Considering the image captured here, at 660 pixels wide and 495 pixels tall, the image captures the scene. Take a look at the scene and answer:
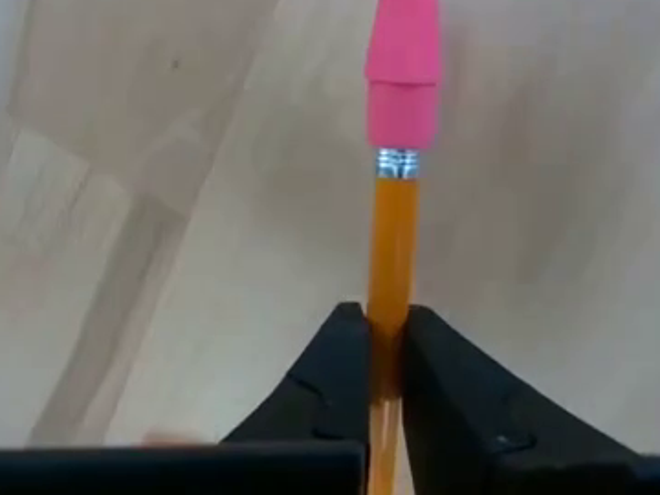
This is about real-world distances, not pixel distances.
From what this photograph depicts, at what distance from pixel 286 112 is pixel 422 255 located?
0.038 m

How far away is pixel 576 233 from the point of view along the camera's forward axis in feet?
0.348

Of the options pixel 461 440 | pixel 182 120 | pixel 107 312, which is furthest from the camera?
pixel 107 312

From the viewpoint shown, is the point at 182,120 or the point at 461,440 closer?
the point at 461,440

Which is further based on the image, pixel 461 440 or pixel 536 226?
pixel 536 226

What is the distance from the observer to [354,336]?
9.1 cm

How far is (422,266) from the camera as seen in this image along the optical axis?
0.379 ft

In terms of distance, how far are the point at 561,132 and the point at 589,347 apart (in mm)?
42

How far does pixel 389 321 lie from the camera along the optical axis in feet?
0.316

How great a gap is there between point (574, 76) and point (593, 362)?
5.4cm

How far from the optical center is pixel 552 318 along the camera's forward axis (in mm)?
113

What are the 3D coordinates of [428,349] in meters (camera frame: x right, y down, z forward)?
(0.014, 0.015, 0.086)

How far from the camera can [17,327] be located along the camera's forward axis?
14.9 cm

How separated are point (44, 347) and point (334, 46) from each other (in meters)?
0.104

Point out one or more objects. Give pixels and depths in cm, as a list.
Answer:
- eraser (404, 63): 8.5 cm
- orange pencil (389, 248): 9.4 cm

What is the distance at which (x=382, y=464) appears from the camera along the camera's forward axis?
0.100 metres

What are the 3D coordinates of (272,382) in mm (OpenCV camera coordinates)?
(-13, 30, 135)

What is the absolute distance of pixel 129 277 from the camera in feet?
0.443
